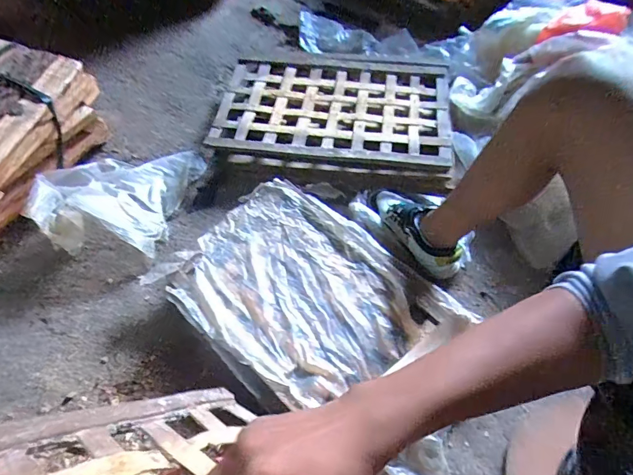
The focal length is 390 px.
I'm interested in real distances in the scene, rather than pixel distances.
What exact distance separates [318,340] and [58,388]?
18.88 inches

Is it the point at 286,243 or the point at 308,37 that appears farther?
the point at 308,37

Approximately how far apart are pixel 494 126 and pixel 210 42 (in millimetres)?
843

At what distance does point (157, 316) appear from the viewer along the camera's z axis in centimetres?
78.6

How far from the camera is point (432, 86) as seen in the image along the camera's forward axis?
101.2 centimetres

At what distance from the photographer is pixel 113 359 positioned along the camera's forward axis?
2.437ft

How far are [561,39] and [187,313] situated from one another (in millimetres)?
1001

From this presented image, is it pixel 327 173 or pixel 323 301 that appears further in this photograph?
pixel 327 173

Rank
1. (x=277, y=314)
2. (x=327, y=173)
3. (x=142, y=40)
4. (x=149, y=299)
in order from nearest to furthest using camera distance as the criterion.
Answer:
1. (x=277, y=314)
2. (x=149, y=299)
3. (x=327, y=173)
4. (x=142, y=40)

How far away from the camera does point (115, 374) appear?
28.65 inches

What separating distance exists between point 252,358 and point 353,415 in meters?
0.44

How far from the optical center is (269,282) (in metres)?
0.76

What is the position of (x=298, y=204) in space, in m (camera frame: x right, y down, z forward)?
(-0.039, -0.071, 0.844)

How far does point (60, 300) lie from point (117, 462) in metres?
0.61

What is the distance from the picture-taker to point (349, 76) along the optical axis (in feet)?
3.36

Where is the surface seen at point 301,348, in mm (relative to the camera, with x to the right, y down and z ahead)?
(-27, 198, 699)

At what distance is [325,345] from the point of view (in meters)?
0.71

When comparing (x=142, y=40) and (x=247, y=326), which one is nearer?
(x=247, y=326)

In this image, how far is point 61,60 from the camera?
831mm

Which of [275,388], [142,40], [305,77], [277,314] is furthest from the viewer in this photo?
[142,40]

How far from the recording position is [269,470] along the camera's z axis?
0.22 metres

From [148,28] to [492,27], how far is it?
96.0cm

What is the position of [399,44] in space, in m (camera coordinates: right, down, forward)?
(0.228, -0.531, 1.078)
